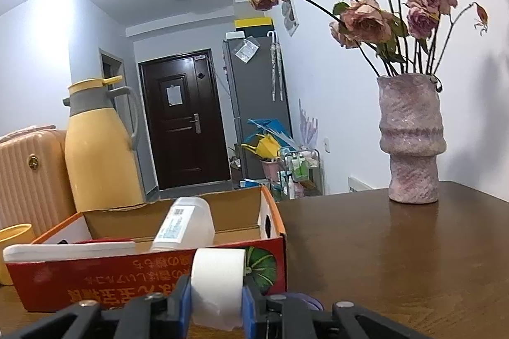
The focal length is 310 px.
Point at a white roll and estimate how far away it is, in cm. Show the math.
Location: (218, 269)
Edge pixels: (214, 328), (219, 248)
Apparent span = sqrt((219 - 214)^2 + (328 - 248)^2) = 80 px
True span ≈ 3.7 cm
Depth = focal length * true span / apparent span = 310 * 3.7 / 80 = 14.3 cm
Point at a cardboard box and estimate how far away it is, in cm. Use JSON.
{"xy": [246, 217], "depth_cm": 50.8}
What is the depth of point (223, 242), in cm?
47.4
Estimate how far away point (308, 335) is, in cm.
7.3
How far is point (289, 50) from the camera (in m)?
2.355
